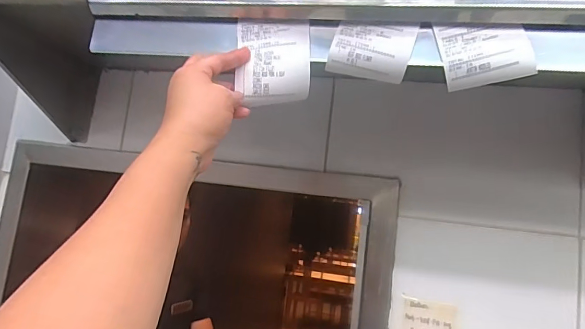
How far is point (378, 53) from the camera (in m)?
0.398
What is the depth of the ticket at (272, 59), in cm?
42.6
